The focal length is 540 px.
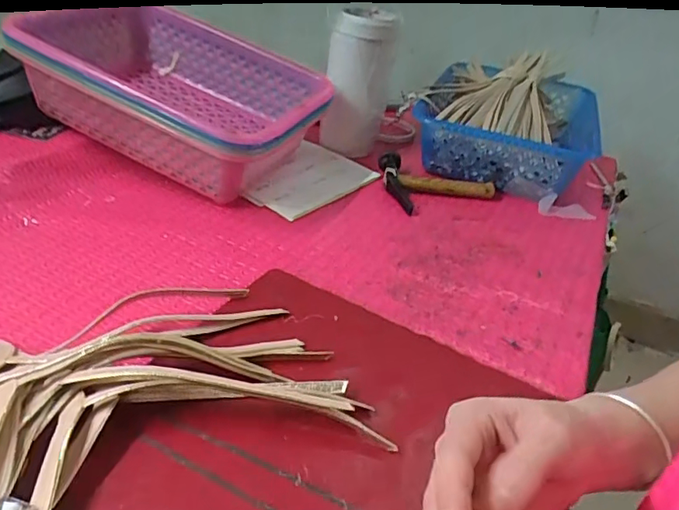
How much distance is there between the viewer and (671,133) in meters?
1.325

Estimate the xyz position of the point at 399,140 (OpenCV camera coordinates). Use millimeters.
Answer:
(100, -190, 885)

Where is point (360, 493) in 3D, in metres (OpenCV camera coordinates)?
(0.014, 0.157, 0.354)

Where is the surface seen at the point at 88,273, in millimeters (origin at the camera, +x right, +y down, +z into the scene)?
(-255, 19, 543)

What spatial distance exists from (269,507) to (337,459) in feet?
0.187

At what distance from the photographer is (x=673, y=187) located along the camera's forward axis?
1395mm

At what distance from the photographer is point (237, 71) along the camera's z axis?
77.2 centimetres

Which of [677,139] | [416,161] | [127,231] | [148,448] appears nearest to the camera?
[148,448]

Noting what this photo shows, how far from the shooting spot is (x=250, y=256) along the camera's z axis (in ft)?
1.938

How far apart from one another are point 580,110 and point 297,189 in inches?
20.23

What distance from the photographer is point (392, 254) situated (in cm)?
61.6

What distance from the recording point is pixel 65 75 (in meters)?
0.619

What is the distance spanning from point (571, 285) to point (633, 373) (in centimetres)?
132.2

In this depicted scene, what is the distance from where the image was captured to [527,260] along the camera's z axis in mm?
633

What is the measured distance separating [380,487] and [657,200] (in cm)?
135.6

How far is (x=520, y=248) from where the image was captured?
2.159 feet

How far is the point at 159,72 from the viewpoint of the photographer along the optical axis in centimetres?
84.4

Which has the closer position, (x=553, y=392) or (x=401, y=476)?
(x=401, y=476)

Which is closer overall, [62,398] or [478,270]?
[62,398]

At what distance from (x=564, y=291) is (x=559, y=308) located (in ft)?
0.095

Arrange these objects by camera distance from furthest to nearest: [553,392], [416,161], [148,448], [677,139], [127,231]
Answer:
1. [677,139]
2. [416,161]
3. [127,231]
4. [553,392]
5. [148,448]

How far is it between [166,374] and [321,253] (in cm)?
26.9

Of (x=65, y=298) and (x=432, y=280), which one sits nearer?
(x=65, y=298)
